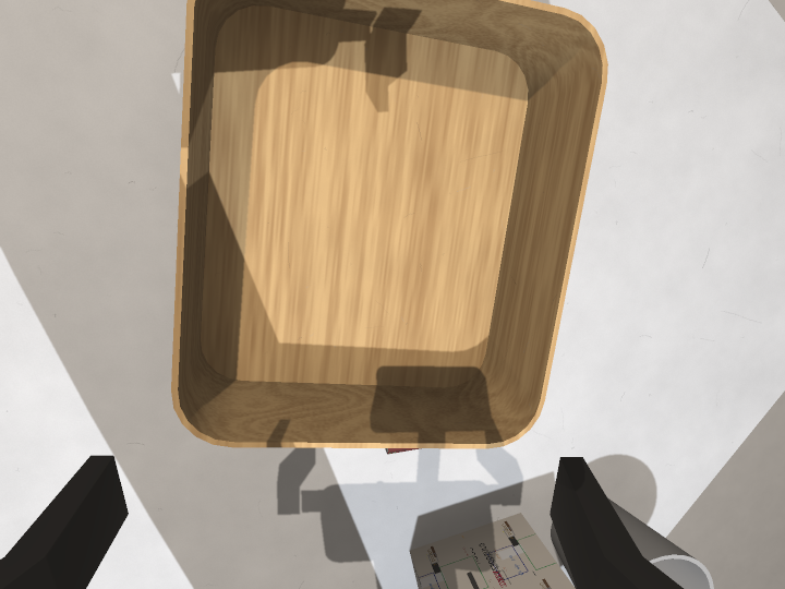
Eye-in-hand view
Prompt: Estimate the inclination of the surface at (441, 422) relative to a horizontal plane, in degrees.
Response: 90

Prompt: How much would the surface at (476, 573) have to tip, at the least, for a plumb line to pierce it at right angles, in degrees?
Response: 90

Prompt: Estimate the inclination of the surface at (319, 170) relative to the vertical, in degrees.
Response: 90

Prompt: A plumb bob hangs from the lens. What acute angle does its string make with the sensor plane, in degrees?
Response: 72

